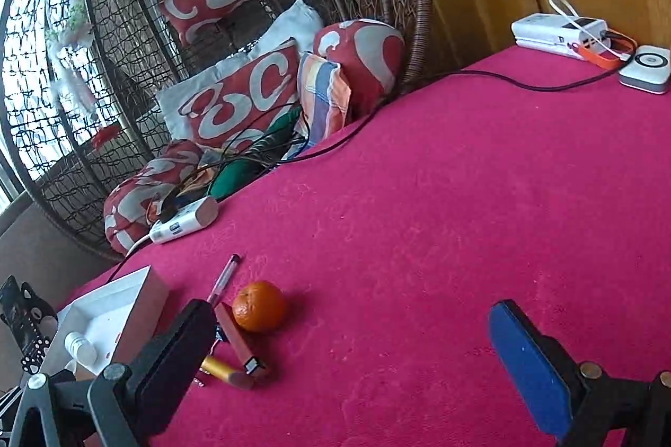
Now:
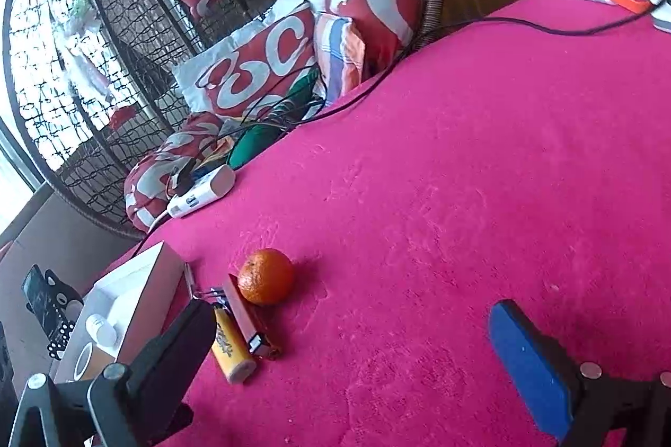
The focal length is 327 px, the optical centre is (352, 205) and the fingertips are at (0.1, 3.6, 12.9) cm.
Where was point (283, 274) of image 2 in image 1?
[276, 304]
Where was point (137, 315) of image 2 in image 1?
[125, 334]
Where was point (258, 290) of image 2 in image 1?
[253, 318]
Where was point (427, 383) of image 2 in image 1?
[416, 395]
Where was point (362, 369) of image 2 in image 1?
[355, 386]
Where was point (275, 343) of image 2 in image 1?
[270, 366]
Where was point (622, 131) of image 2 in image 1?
[585, 180]
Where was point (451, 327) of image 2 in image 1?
[436, 348]
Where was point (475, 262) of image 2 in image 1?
[454, 294]
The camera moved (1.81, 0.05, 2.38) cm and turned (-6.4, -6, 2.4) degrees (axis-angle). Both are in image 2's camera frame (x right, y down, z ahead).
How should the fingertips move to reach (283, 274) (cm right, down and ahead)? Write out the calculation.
Match in image 1: (276, 304)
Lens distortion: small
With the camera's turn undone = (276, 304) rotated by (6.4, 6, -2.4) degrees = (316, 266)
Shift in x = 316 - 283 = 33 px
Pixels from centre = 316 - 352 = -36 px
Depth = (focal length * move right - pixels from centre * move ahead) / shift = (327 * 1.81 - (-36) * 2.38) / 33 = (591.87 - (-85.68)) / 33 = 677.55 / 33 = 20.5 cm
Right of the camera ~ -4.5 cm
Down from the camera ~ 4.5 cm
Offset = (right, down, depth) - fingertips = (-4.5, 4.5, 20.5) - (0.1, 3.6, 12.9) = (-4.6, 0.9, 7.6) cm
Between the fingers? no
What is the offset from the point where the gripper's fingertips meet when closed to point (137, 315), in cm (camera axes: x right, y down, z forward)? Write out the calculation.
Match in image 1: (125, 334)
Lens distortion: too large to triangulate
Estimated depth ~ 25.3 cm
Right of the camera ~ -20.9 cm
Down from the camera ~ 10.7 cm
Offset = (right, down, depth) - fingertips = (-20.9, 10.7, 25.3) - (0.1, 3.6, 12.9) = (-21.0, 7.1, 12.4) cm
Between the fingers? no
